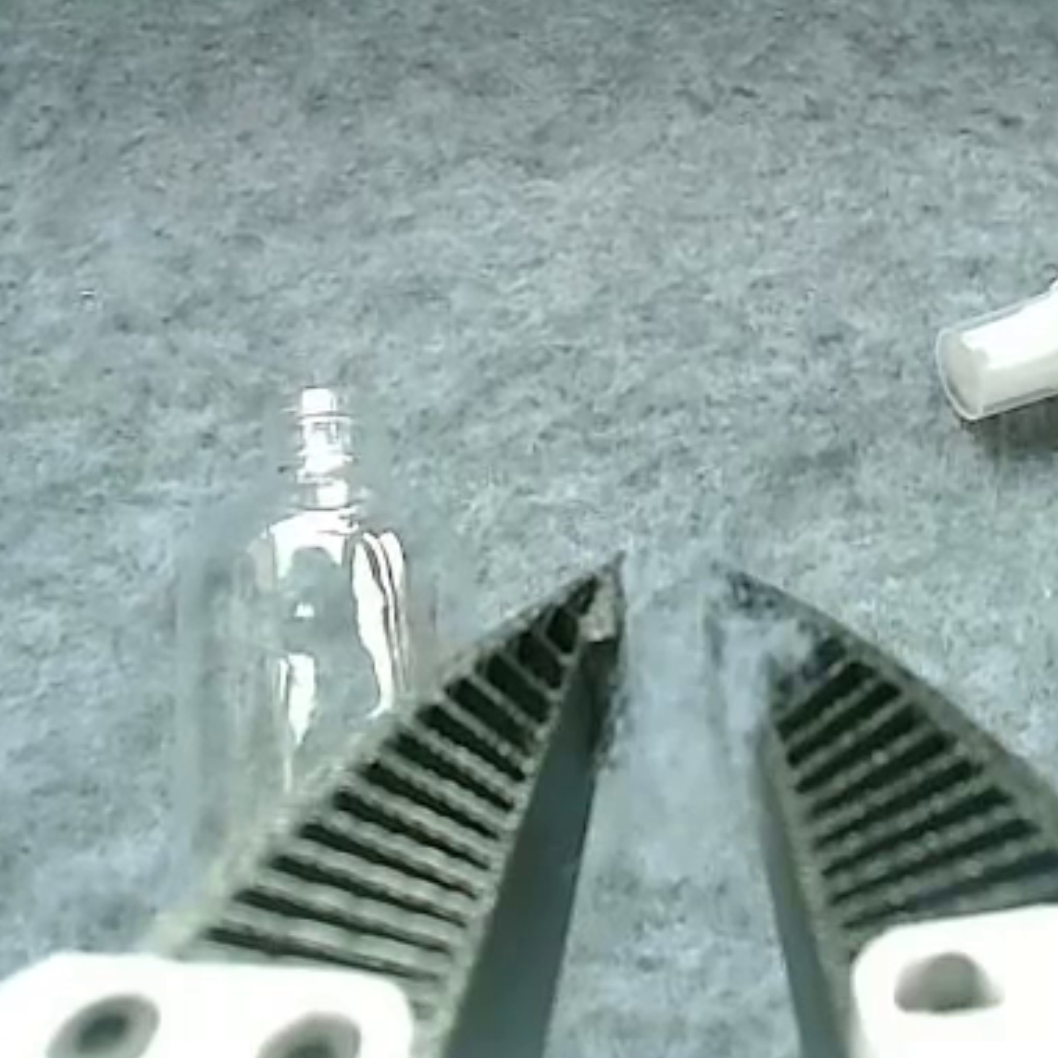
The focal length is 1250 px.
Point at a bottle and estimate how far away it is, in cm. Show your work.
Pixel: (309, 612)
Endpoints: (178, 633), (439, 637)
Apparent size = sqrt((439 - 178)^2 + (637 - 633)^2) = 261 px
Physical size ≈ 4.2 cm
Distance from the camera = focal length * physical size / apparent size = 1250 * 4.2 / 261 = 20.1 cm
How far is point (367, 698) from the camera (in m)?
0.197
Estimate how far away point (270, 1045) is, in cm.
7.2
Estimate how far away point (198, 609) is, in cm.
20.5
